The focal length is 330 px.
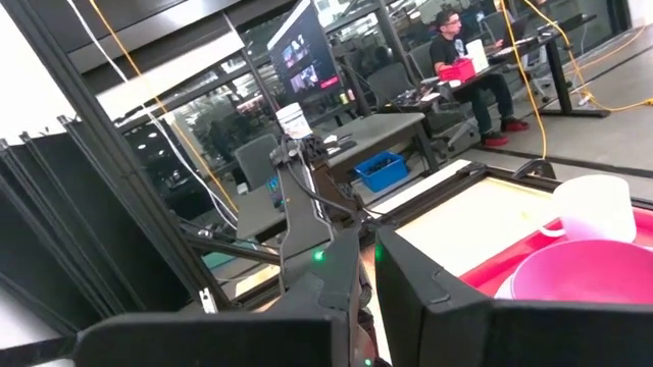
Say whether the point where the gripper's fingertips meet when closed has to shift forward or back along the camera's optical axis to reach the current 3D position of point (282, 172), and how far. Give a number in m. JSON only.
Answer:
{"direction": "forward", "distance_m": 0.346}

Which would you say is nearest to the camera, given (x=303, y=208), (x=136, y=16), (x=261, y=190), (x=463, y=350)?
(x=463, y=350)

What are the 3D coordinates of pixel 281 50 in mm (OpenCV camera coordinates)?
(-244, -634, 1554)

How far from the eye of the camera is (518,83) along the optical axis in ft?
13.14

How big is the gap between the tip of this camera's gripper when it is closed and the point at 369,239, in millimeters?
755

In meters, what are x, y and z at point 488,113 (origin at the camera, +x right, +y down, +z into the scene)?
(1.737, -0.798, 3.687)

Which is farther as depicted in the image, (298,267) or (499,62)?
(499,62)

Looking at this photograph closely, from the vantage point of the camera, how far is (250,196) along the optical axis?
1791 millimetres

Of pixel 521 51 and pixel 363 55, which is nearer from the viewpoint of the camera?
pixel 521 51

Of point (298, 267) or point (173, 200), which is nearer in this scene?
point (298, 267)

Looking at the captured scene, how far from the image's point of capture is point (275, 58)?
1.64 meters

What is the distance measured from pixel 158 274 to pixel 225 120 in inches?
75.18

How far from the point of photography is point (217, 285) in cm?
80.5

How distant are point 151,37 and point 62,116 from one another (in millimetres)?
1543

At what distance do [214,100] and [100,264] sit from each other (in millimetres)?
2148

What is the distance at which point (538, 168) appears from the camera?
767 millimetres

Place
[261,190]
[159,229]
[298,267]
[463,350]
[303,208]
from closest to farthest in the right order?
[463,350] < [298,267] < [303,208] < [159,229] < [261,190]

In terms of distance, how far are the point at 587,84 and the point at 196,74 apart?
4.76 m

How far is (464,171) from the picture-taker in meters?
0.95

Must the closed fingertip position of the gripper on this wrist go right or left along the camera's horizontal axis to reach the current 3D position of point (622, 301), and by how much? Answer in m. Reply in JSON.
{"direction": "right", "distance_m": 0.318}

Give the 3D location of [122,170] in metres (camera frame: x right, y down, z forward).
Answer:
(-0.449, -0.030, 0.702)

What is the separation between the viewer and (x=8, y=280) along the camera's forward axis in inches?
103.11

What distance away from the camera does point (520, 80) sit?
13.104 ft

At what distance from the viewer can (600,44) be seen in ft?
16.04

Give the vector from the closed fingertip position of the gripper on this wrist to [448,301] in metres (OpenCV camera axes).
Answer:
(0.010, 0.002, -0.050)

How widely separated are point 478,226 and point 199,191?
3985 millimetres

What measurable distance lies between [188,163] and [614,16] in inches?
247.52
